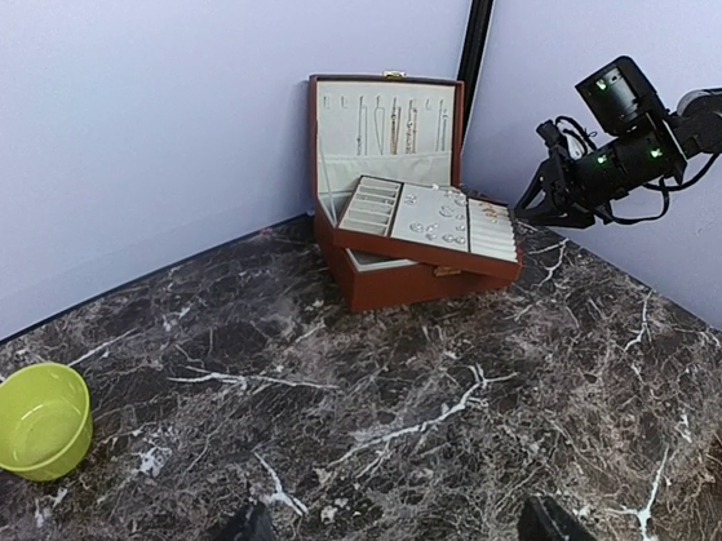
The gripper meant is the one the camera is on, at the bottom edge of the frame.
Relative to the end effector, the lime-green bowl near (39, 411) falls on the left.
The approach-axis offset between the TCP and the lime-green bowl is 18 centimetres.
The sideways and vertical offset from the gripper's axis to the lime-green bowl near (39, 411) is 33 centimetres to the left and 14 centimetres down.
